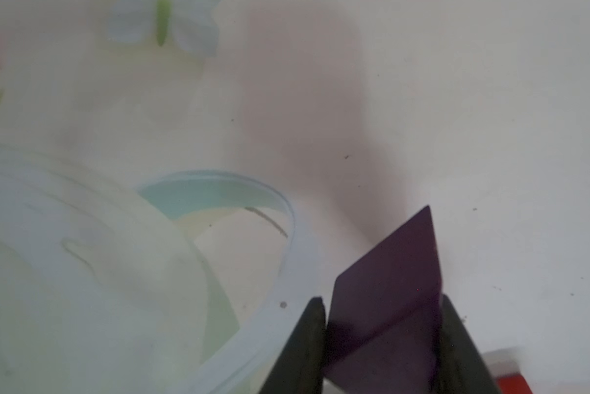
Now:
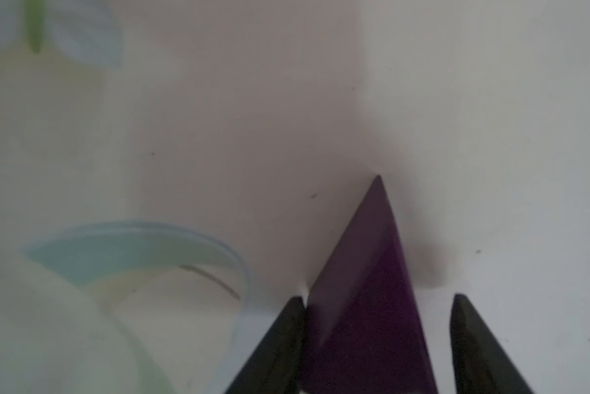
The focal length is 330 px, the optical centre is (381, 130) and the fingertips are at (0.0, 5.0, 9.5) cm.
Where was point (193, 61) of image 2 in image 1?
[265, 55]
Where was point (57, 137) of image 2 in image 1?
[168, 105]
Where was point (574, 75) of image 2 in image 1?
[547, 70]
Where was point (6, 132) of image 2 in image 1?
[134, 101]
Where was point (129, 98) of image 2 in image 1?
[220, 79]
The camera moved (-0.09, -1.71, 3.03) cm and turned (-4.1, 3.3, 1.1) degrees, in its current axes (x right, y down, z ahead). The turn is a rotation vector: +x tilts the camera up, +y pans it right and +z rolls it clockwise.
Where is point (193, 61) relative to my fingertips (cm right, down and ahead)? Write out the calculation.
In image 1: (265, 55)
Lens distortion: small
With the camera's turn undone = (265, 55) rotated by (4.1, -3.3, -1.1) degrees = (239, 30)
Shift in x = 239 - 193 = 46 px
Pixels from centre = 239 - 381 = -142 px
Depth = (focal length * move right - pixels from centre * move ahead) / shift = (330 * (-0.09) - (-142) * 3.03) / 46 = (-29.7 - (-430.26)) / 46 = 400.56 / 46 = 8.7 cm
Right of the camera = (x - centre x) * depth / focal length = (193 - 381) * 8.7 / 330 = -5.0 cm
Down from the camera = (y - centre y) * depth / focal length = (61 - 130) * 8.7 / 330 = -1.8 cm
From the fingertips = (right, down, depth) - fingertips = (-5.0, -1.8, 8.7) - (0.0, 5.0, 9.5) = (-5.0, -6.8, -0.8) cm
Between the fingers? no
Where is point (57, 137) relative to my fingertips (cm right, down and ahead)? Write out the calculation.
In image 1: (168, 105)
Lens distortion: small
With the camera's turn undone = (168, 105) rotated by (4.1, -3.3, -1.1) degrees = (137, 84)
Shift in x = 137 - 57 = 80 px
Pixels from centre = 137 - 381 = -244 px
Depth = (focal length * move right - pixels from centre * move ahead) / shift = (330 * (-0.09) - (-244) * 3.03) / 80 = (-29.7 - (-739.32)) / 80 = 709.62 / 80 = 8.9 cm
Right of the camera = (x - centre x) * depth / focal length = (57 - 381) * 8.9 / 330 = -8.7 cm
Down from the camera = (y - centre y) * depth / focal length = (137 - 130) * 8.9 / 330 = 0.2 cm
From the fingertips = (right, down, depth) - fingertips = (-8.7, 0.2, 8.9) - (0.0, 5.0, 9.5) = (-8.7, -4.8, -0.6) cm
Between the fingers? no
